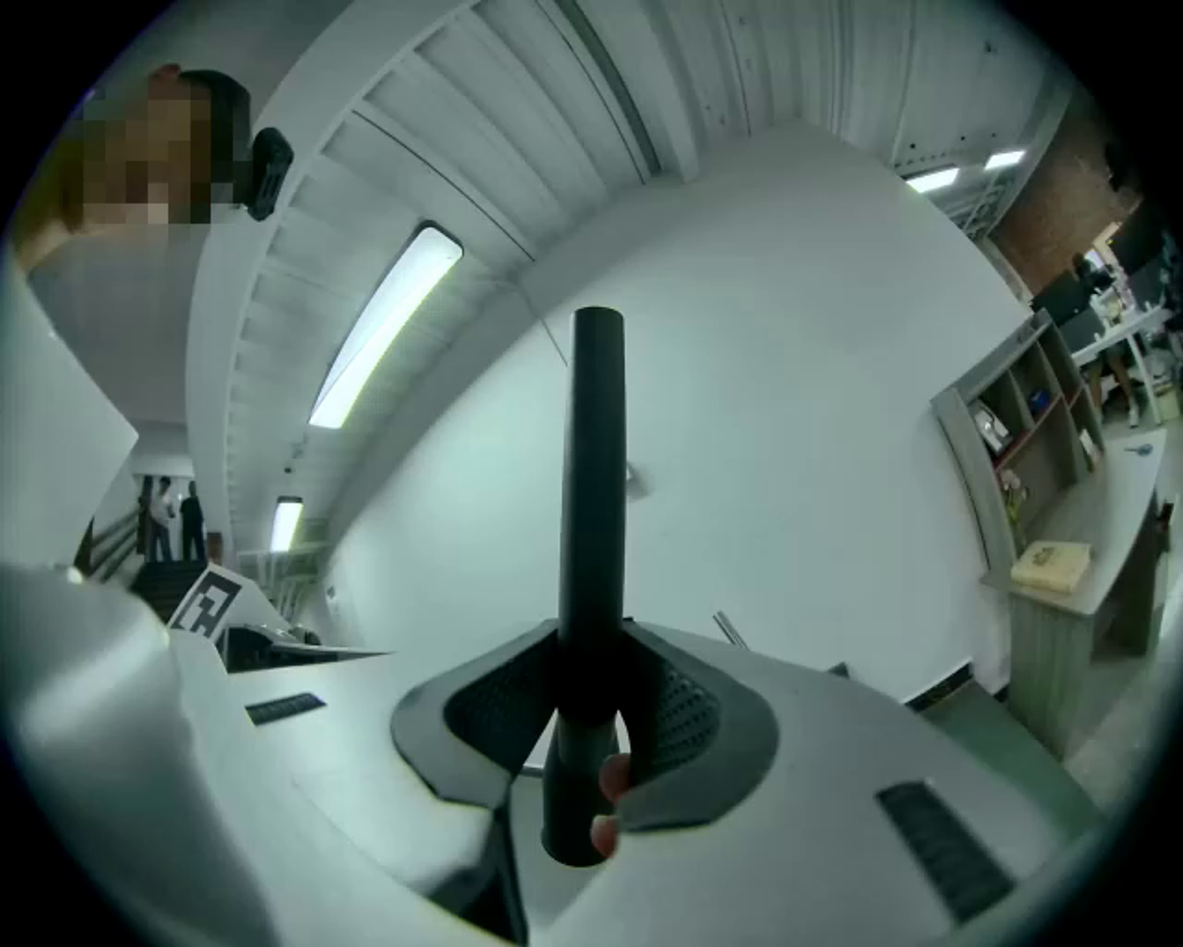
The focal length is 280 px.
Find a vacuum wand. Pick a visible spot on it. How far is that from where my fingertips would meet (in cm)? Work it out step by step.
Where the fingertips would meet: pixel (575, 608), depth ~ 10.7 cm
Vacuum wand: pixel (594, 468), depth ~ 9.3 cm
Ahead = object depth - fingertip depth = 9.3 - 10.7 = -1.4 cm
Right of the fingertips ~ 0.7 cm
Down from the fingertips ~ -5.6 cm
Straight-line distance = sqrt(ahead**2 + right**2 + down**2) = sqrt((-1.4)**2 + 0.7**2 + (-5.6)**2) = 5.8 cm
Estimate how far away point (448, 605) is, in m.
1.42
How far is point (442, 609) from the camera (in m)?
1.44
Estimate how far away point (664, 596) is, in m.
0.93
